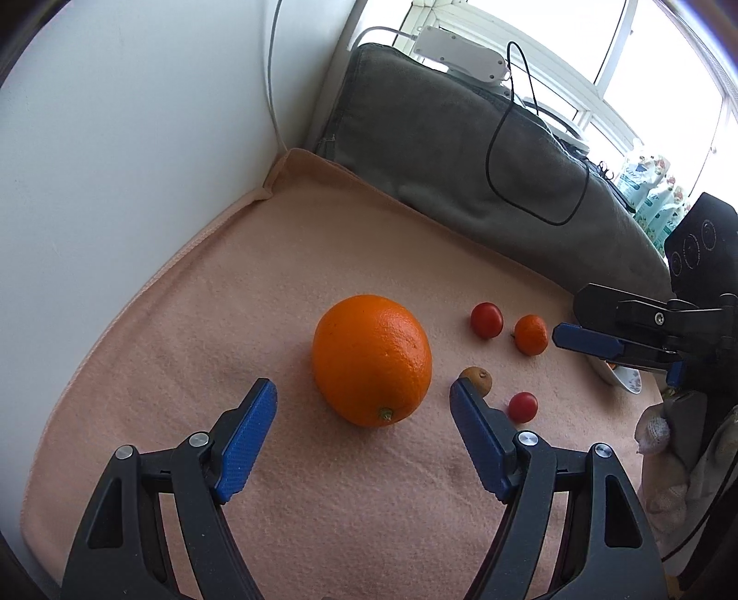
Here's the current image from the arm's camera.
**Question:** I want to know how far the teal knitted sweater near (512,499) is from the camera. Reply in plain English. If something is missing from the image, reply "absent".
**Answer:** absent

**Question:** What is the direct line distance between pixel (348,333) and the peach blanket near (285,259)? Reply in plain English. If something is missing from the image, reply "absent".
**Answer:** Straight-line distance, pixel (348,333) to the peach blanket near (285,259): 0.117 m.

**Question:** Depth to the grey cushion near (443,138), please. Reply in plain English. If something is missing from the image, reply "absent".
**Answer:** As far as I can tell, the grey cushion near (443,138) is 0.285 m from the camera.

